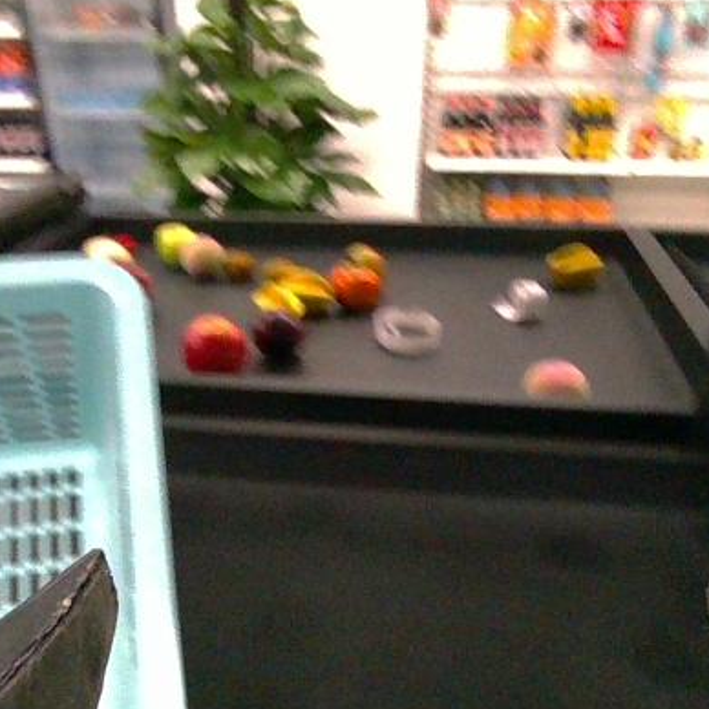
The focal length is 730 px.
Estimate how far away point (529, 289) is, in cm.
122.1
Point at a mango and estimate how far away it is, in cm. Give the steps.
Position in the image: (556, 379)
Edges: (523, 380), (585, 380)
Apparent span = 585 - 523 = 62 px
True span: about 8.0 cm
Depth = focal length * true span / apparent span = 730 * 8.0 / 62 = 94.2 cm
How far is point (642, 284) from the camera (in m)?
1.285
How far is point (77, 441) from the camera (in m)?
0.520
